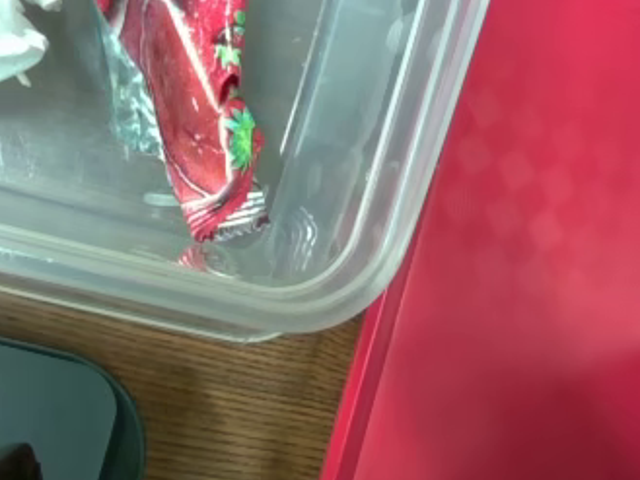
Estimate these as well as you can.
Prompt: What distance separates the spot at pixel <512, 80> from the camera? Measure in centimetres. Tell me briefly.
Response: 22.4 cm from the camera.

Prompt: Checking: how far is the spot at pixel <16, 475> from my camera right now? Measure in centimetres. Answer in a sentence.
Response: I'd estimate 9.0 cm.

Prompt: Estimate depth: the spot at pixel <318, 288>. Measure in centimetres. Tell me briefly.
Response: 10.4 cm.

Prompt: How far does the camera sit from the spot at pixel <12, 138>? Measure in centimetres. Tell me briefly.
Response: 18.9 cm from the camera.

